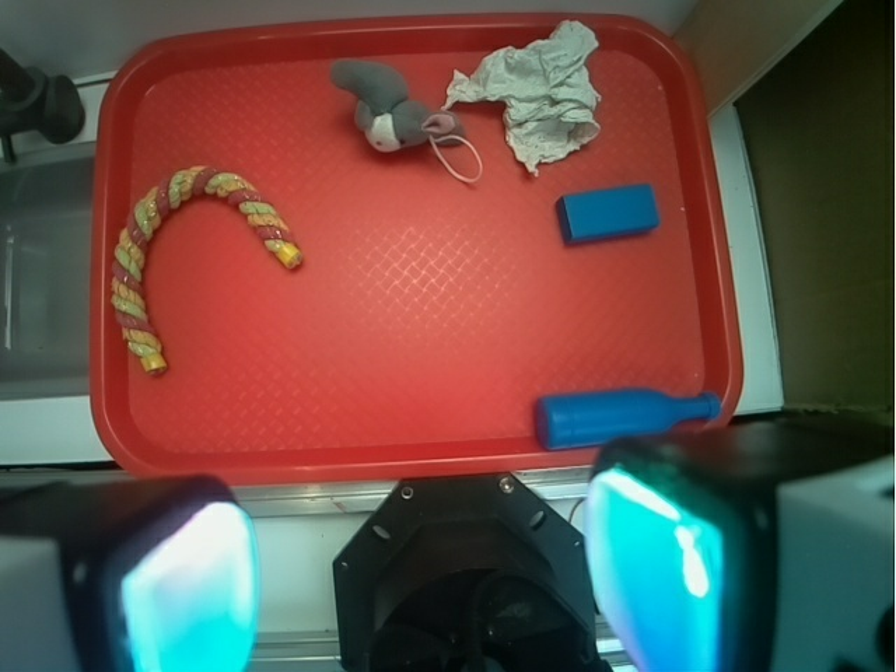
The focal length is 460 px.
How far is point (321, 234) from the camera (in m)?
0.30
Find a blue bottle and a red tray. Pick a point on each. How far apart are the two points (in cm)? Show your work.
Blue bottle: at (623, 415), depth ≈ 26.5 cm
Red tray: at (408, 394), depth ≈ 29.5 cm
Difference across the image ≈ 12.6 cm
Depth difference = 29.5 − 26.5 = 3.0 cm
Straight-line distance = √(difference across the image² + depth difference²) = √(12.6² + 3.0²) = 13.0 cm
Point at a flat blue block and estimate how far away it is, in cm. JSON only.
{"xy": [609, 213], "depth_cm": 29.5}
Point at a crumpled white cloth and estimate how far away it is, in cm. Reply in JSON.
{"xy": [545, 98], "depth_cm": 29.1}
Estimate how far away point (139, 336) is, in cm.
28.4
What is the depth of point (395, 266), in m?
0.30
